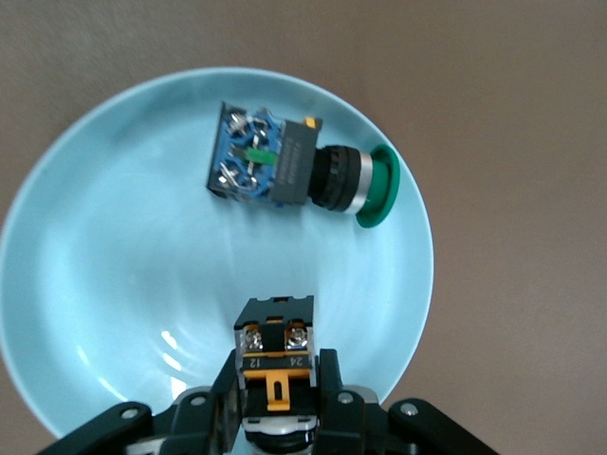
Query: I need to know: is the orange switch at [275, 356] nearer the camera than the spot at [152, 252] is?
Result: yes
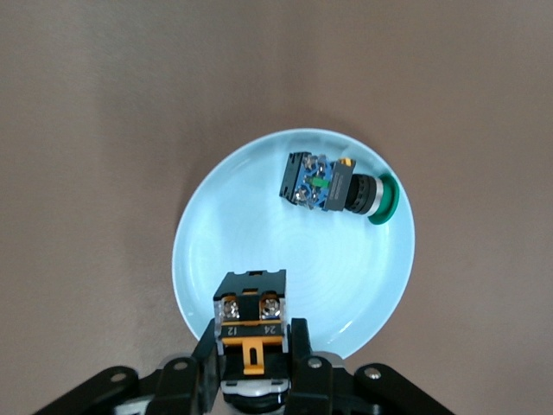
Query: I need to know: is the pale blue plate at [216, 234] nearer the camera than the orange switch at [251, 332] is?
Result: no
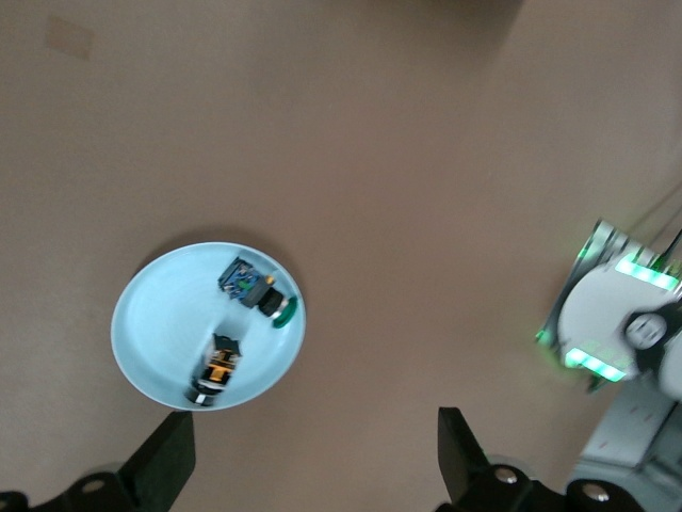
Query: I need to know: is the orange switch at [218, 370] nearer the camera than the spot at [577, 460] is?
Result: yes
